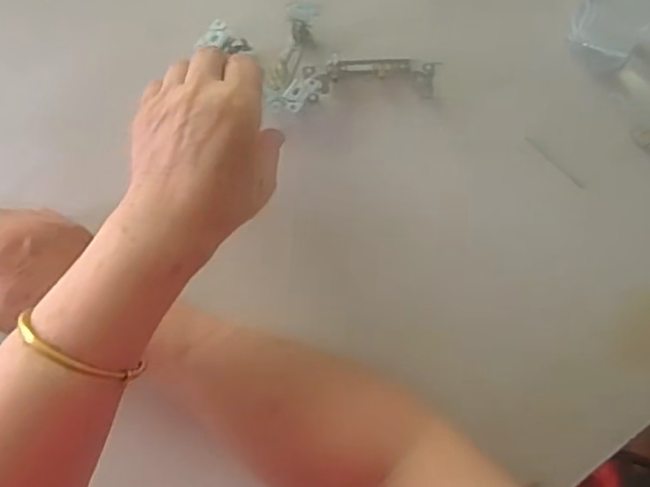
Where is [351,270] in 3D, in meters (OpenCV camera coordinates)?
(0.025, 0.023, 0.466)

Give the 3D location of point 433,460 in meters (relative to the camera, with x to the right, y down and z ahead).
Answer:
(0.064, 0.127, 0.309)

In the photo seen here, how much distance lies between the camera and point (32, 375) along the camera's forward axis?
0.909ft

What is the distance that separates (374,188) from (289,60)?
0.133 meters

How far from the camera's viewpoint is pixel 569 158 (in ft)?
1.399

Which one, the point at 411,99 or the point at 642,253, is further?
the point at 411,99

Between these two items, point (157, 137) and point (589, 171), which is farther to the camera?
point (589, 171)

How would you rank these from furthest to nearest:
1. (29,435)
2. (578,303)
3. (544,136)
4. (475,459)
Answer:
(544,136) → (578,303) → (475,459) → (29,435)

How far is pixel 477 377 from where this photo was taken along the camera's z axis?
0.406m

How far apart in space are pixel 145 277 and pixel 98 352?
0.043 metres

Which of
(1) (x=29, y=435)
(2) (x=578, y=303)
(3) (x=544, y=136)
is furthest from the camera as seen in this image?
(3) (x=544, y=136)

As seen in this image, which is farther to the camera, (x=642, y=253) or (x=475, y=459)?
(x=642, y=253)

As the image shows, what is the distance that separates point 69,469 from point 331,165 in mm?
287

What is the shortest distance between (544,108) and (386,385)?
0.863ft

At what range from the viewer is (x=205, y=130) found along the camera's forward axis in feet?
1.079

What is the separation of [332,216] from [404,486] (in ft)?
0.758

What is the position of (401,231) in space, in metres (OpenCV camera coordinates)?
(0.065, -0.010, 0.449)

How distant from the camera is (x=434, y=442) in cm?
31.2

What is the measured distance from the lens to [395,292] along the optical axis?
45.0cm

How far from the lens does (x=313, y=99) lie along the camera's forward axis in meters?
0.470

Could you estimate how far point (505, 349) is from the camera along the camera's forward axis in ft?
1.293

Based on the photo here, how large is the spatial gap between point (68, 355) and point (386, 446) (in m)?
0.176

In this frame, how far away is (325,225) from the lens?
1.546 ft
